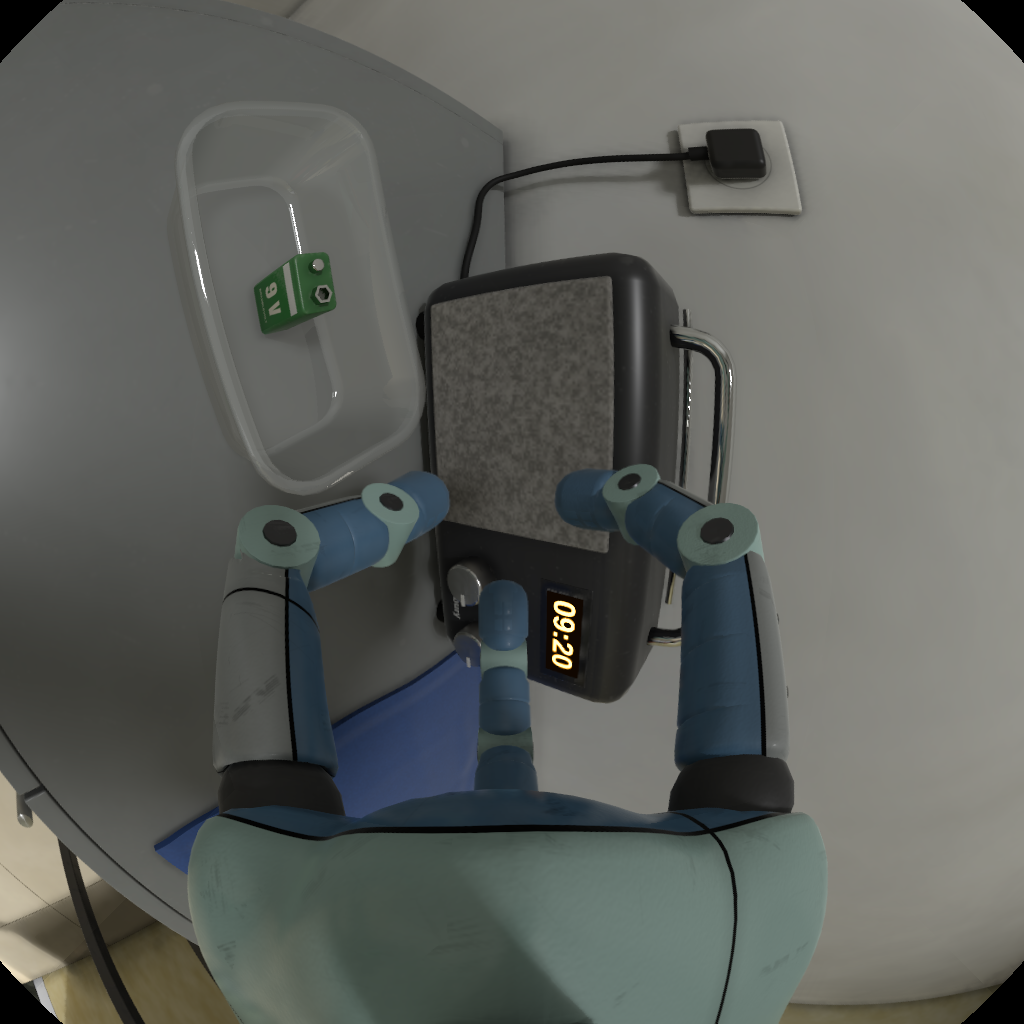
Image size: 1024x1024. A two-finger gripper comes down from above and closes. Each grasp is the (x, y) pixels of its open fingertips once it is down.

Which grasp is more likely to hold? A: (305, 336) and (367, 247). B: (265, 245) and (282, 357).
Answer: B

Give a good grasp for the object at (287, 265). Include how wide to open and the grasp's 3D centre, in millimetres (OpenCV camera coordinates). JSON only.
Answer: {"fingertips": [[271, 251], [306, 342]], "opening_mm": 48, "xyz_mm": [-100, -97, 148]}

